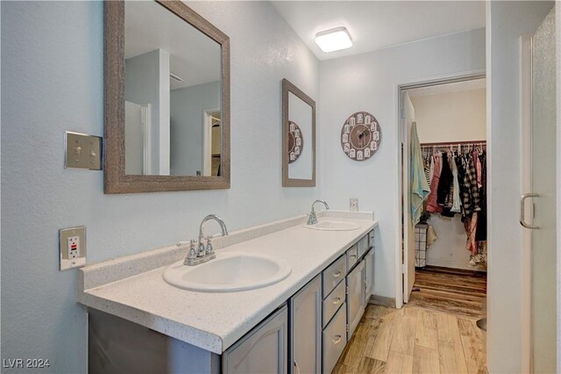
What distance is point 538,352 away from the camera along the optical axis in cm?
133

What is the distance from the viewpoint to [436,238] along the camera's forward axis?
3.59m

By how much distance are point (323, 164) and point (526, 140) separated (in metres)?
1.59

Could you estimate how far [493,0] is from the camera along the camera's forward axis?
1513 millimetres

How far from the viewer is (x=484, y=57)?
2193 millimetres

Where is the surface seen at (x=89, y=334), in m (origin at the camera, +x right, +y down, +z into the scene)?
(-0.63, 0.49, 0.90)

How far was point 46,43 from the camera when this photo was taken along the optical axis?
31.3 inches

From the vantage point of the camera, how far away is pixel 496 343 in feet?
5.02

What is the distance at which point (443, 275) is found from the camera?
3346 millimetres

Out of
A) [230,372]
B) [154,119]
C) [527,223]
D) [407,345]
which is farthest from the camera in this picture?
[407,345]

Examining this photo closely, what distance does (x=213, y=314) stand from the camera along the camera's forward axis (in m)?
0.73

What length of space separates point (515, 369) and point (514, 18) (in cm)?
191

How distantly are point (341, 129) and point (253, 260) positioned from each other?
1855mm

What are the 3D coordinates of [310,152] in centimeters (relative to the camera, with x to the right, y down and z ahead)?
(28, -32, 253)

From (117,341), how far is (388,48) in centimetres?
285

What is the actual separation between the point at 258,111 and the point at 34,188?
1234mm

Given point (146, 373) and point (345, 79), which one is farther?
point (345, 79)

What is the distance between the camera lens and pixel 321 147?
2.78m

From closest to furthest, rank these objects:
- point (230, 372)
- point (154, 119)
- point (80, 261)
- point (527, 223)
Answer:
point (230, 372) → point (80, 261) → point (154, 119) → point (527, 223)

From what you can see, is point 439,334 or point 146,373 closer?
point 146,373

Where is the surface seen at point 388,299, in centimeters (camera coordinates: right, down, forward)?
(100, 104, 251)

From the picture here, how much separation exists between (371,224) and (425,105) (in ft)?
7.74

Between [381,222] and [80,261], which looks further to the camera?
[381,222]
